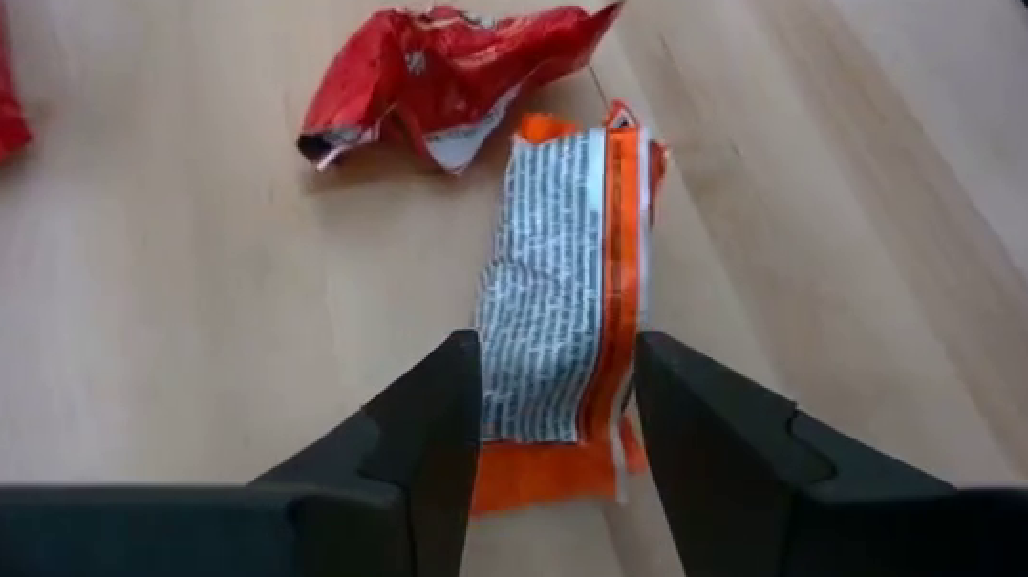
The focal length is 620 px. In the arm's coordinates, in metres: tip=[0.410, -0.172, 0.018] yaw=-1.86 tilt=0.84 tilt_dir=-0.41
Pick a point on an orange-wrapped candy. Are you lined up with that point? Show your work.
Orange-wrapped candy: pixel (560, 272)
Where the gripper would land, going straight down: (561, 356)
Offset right in the image ≈ 0.000 m
Offset up in the image ≈ 0.015 m
Image right, in the arm's axes = (cos(yaw), sin(yaw)) = (cos(-1.86), sin(-1.86)) = (-0.285, -0.958)
Image up, in the arm's axes = (-sin(yaw), cos(yaw)) = (0.958, -0.285)
Move = offset right × image right + offset up × image up = 0.000 × (-0.285, -0.958) + 0.015 × (0.958, -0.285) = (0.014, -0.004) m
Goal = tip + move = (0.410, -0.172) + (0.014, -0.004) = (0.424, -0.176) m
Distance to move = √(0.014² + (-0.004)²) = 0.015 m
Lined up (within 0.02 m)? 0.015 < 0.02, so yes
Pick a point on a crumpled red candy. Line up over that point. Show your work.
Crumpled red candy: pixel (442, 75)
Where the gripper would land, going straight down: (561, 356)
Offset right in the image ≈ -0.024 m
Offset up in the image ≈ 0.060 m
Image right, in the arm's axes = (cos(yaw), sin(yaw)) = (cos(-1.86), sin(-1.86)) = (-0.285, -0.958)
Image up, in the arm's axes = (-sin(yaw), cos(yaw)) = (0.958, -0.285)
Move = offset right × image right + offset up × image up = -0.024 × (-0.285, -0.958) + 0.060 × (0.958, -0.285) = (0.064, 0.006) m
Goal = tip + move = (0.410, -0.172) + (0.064, 0.006) = (0.474, -0.166) m
Distance to move = √(0.064² + 0.006²) = 0.064 m
Lined up before the move (within 0.02 m)? 0.064 ≥ 0.02, so no
